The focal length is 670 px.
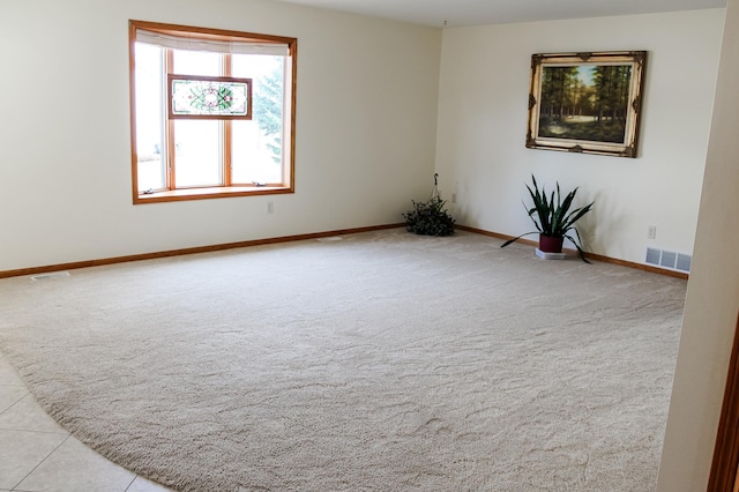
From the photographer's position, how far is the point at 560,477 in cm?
262

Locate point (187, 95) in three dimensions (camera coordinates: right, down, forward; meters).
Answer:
(-1.61, -1.33, 5.94)

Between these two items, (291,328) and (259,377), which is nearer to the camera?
(259,377)

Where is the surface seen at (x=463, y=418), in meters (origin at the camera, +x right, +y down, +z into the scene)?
(0.43, 0.79, 3.07)

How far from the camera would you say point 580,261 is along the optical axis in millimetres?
6328

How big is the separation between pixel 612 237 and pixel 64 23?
16.3ft

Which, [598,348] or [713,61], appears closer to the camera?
[598,348]

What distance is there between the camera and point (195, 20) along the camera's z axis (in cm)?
564

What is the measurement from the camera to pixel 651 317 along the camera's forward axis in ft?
15.4

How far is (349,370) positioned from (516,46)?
177 inches

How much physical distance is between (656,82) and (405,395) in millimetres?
4040

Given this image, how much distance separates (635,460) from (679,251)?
3550mm

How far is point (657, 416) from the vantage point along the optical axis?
3170mm

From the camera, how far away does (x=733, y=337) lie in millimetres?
1769

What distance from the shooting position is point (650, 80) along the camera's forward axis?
585 centimetres

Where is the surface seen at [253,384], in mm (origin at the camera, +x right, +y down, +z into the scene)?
(-578, 688, 3352)

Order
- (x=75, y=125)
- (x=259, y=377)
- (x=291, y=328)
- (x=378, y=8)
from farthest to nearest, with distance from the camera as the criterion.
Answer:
(x=378, y=8) > (x=75, y=125) > (x=291, y=328) > (x=259, y=377)

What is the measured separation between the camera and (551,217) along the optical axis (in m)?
6.41

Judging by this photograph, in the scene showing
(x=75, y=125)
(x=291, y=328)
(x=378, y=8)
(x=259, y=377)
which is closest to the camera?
(x=259, y=377)

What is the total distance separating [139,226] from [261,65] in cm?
195

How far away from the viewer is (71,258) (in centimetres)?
531

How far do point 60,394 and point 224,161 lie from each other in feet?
11.8

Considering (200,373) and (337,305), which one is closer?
(200,373)
